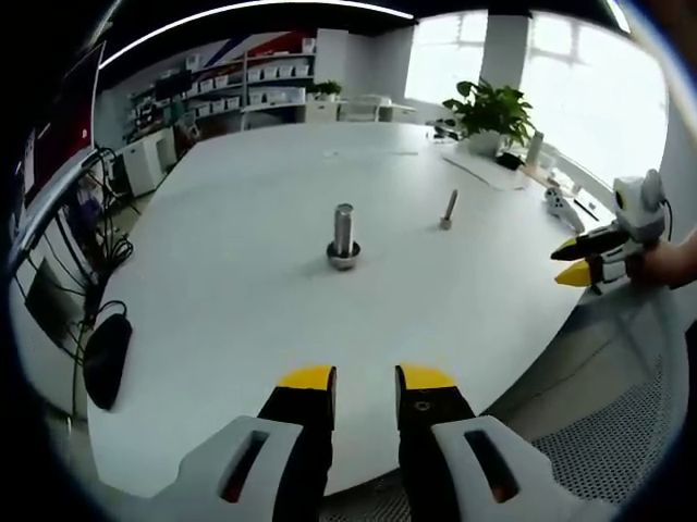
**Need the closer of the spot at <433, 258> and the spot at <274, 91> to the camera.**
That would be the spot at <433, 258>.

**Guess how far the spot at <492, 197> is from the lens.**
That's 456 millimeters.

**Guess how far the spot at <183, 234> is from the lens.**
Roughly 274 millimeters.

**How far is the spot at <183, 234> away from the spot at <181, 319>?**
It comes to 165 millimeters.

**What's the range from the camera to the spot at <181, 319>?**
Around 179 millimeters.

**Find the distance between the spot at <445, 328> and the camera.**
It's 203 millimeters away.

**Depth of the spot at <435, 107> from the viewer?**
Estimated at 3579 millimeters.

